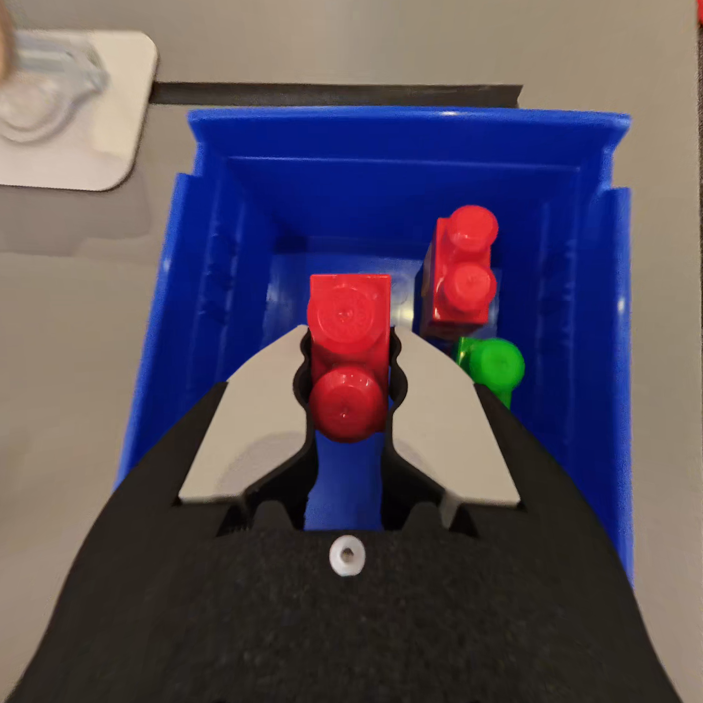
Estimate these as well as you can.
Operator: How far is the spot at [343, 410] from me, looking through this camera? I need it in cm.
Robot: 9.8 cm.
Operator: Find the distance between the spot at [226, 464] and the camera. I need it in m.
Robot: 0.068 m.
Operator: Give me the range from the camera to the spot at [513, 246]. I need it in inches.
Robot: 8.2 in.
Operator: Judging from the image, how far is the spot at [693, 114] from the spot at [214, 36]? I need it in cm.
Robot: 42.3 cm.
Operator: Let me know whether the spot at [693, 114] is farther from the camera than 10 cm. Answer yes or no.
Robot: Yes.
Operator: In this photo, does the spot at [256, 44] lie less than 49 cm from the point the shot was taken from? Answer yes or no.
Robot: Yes.
